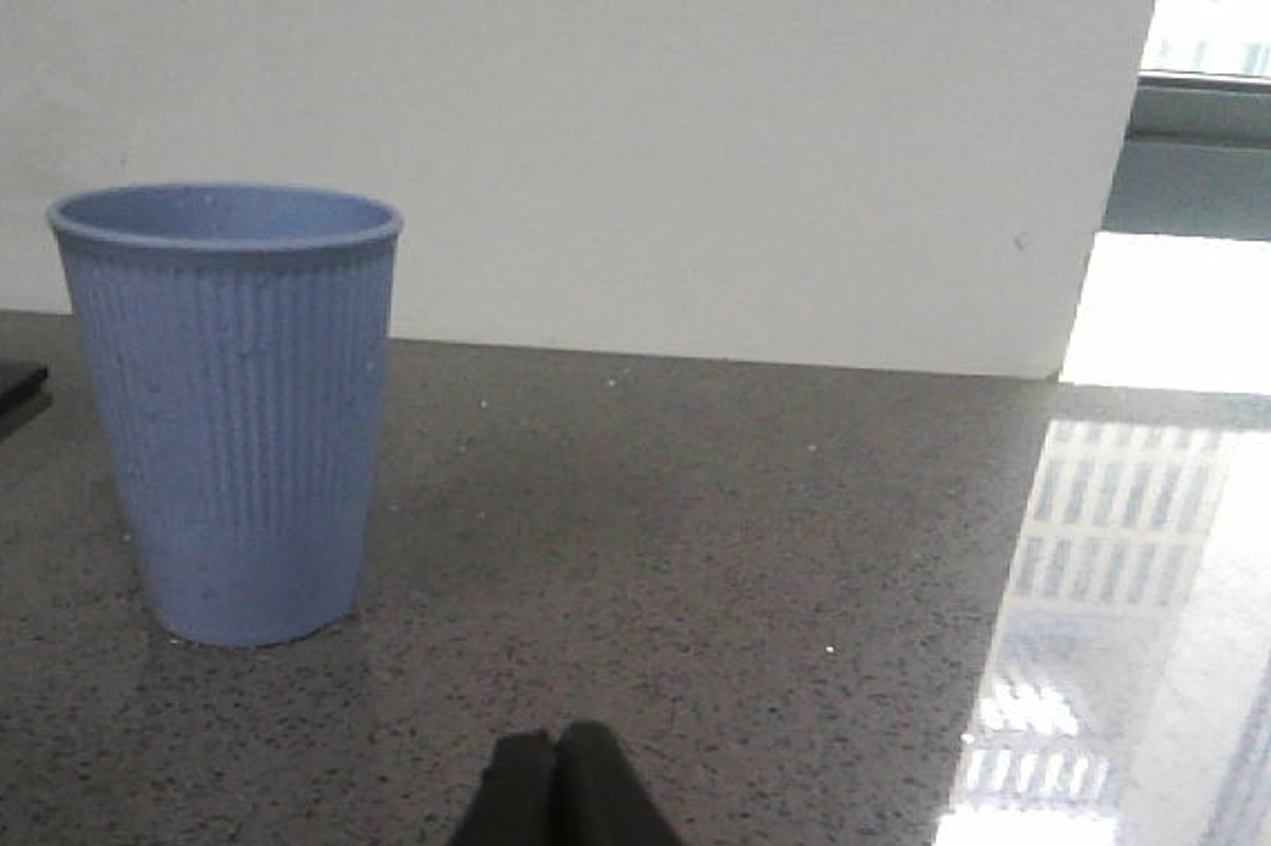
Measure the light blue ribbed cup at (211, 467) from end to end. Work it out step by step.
Real span ~ 12.2 cm
Edges: (202, 642), (227, 183)
Span in the image = sqrt((227 - 202)**2 + (642 - 183)**2) = 460 px
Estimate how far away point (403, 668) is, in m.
0.28
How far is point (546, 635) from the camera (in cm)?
30.3
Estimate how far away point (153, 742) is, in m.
0.25
